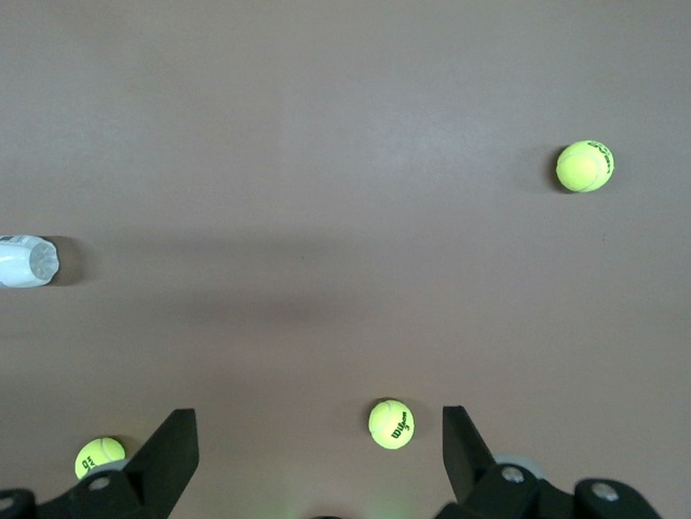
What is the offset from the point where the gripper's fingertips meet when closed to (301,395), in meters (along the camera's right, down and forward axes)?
(-0.063, 0.153, 0.498)

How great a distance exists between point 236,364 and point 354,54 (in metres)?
0.487

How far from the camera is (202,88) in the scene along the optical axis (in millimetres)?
573

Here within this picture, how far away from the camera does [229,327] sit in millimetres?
643

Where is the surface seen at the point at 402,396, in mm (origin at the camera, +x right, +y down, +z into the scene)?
(85, 213, 658)

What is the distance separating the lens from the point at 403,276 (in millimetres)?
620

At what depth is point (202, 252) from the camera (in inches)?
24.43

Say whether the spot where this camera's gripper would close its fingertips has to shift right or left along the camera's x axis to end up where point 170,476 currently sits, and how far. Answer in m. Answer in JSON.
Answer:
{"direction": "left", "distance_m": 0.045}

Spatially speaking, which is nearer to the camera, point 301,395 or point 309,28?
point 309,28

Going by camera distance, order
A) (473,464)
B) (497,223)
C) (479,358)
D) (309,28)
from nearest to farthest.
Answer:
(473,464)
(309,28)
(497,223)
(479,358)

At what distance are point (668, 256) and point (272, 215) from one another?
58.0 cm

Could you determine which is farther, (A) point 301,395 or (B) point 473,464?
(A) point 301,395

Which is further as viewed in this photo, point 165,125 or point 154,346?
point 154,346

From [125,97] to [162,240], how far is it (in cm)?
20.4

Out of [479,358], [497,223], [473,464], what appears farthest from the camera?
[479,358]

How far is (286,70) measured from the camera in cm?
56.6

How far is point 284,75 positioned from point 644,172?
1.703 ft

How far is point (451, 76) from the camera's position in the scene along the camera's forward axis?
22.17 inches

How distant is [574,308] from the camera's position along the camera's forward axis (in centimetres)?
62.3

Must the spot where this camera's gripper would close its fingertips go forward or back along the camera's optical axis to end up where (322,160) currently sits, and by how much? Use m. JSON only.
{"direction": "forward", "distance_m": 0.425}

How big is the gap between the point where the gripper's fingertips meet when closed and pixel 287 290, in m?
0.472

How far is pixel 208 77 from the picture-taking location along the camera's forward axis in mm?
570

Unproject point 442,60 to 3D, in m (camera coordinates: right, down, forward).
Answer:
(0.127, -0.271, 0.559)

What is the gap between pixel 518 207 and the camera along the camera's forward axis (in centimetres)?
59.5

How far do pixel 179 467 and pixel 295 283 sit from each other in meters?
0.490

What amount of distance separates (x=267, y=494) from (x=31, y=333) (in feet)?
1.513

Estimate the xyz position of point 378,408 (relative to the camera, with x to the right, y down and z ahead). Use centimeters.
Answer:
(4.6, 22.4, 63.6)
